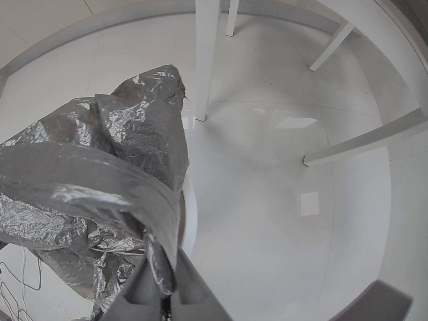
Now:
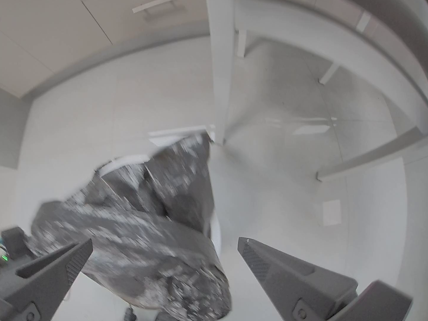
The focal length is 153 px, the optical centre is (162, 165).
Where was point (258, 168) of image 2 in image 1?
[241, 148]
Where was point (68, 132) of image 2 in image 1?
[40, 108]
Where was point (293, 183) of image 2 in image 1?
[278, 167]
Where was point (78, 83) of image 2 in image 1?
[55, 57]
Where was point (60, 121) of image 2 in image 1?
[33, 97]
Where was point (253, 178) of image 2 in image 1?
[236, 158]
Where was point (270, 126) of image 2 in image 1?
[256, 105]
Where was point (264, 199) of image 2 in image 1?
[247, 181]
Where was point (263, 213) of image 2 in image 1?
[245, 197]
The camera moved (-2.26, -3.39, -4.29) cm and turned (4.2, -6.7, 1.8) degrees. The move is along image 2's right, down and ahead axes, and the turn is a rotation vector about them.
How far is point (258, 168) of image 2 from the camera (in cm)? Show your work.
In image 1: (241, 148)
Lens distortion: too large to triangulate
Depth by eye ≈ 40.3 cm
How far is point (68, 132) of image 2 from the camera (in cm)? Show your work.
In image 1: (40, 108)
Lens distortion: too large to triangulate
Depth by eye ≈ 65.2 cm
